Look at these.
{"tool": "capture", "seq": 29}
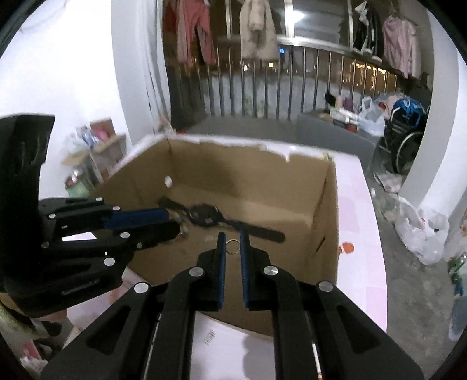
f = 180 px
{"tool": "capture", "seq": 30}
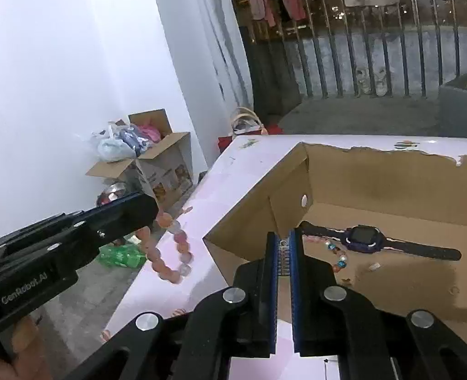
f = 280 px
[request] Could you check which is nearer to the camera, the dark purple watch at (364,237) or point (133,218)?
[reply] point (133,218)
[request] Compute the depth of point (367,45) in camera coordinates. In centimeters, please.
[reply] 183.9
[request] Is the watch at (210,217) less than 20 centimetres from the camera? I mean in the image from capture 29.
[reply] no
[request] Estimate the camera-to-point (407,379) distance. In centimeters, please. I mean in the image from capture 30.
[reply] 5.3
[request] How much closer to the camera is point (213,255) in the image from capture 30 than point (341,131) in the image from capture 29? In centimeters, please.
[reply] 55.5
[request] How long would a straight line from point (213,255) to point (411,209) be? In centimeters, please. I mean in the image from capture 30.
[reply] 27.5
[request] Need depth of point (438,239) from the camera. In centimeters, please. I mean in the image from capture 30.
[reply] 29.8
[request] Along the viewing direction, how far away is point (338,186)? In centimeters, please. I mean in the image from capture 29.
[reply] 34.7
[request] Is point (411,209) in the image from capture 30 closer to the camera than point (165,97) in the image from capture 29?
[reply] yes
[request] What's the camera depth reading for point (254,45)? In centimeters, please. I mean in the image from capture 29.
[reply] 119.0
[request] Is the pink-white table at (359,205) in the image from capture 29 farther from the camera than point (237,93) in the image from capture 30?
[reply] no
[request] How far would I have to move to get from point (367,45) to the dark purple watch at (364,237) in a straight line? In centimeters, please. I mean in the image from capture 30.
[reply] 211.5
